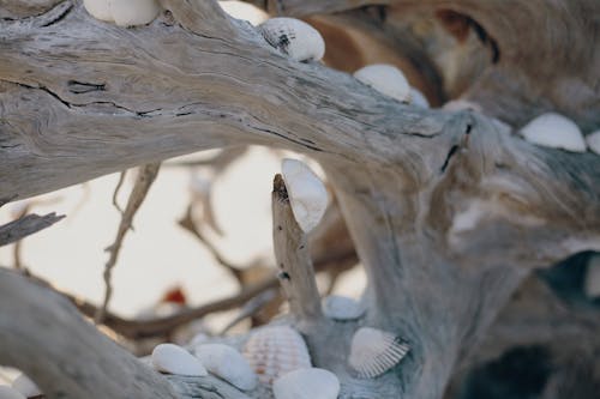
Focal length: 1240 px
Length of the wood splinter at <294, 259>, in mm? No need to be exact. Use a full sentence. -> Based on the photo, the length of the wood splinter at <294, 259> is estimated at 117 mm.
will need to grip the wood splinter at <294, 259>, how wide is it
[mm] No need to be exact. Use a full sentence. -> The true width of the wood splinter at <294, 259> is 26 mm.
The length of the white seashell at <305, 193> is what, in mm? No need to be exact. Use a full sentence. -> Tip to tip, the white seashell at <305, 193> measures about 51 mm.
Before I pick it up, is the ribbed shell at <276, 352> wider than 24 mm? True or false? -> true
